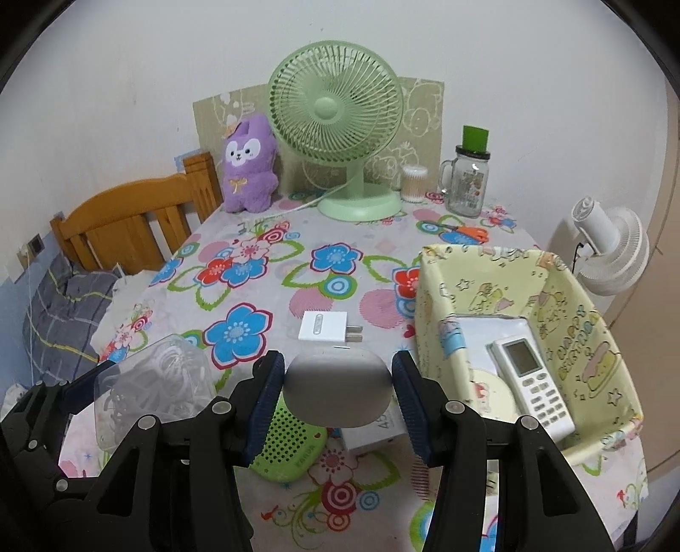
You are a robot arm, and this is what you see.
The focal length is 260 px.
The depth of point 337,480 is 16.3 centimetres.
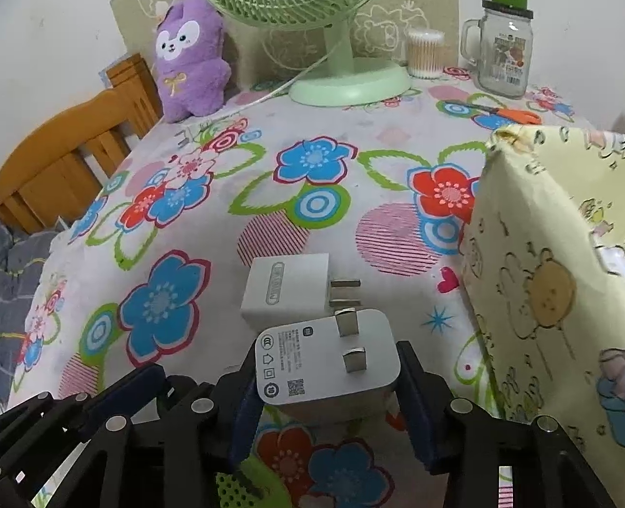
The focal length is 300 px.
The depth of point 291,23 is 25.1 centimetres.
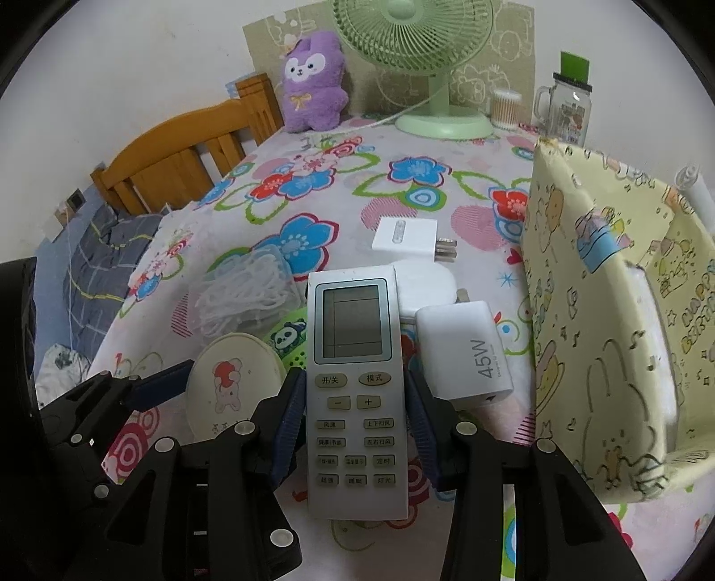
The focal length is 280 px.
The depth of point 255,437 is 7.2 centimetres.
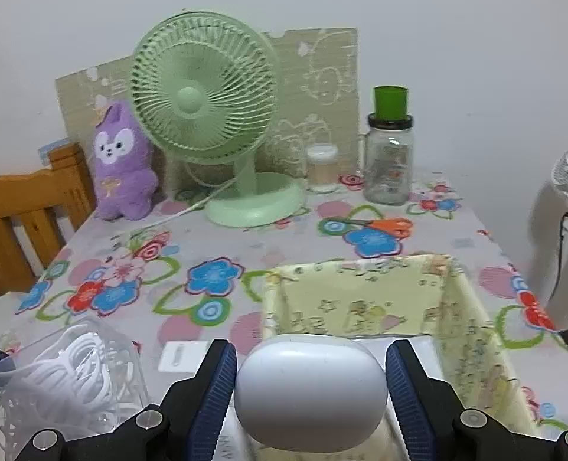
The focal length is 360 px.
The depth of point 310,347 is 11.5 centimetres.
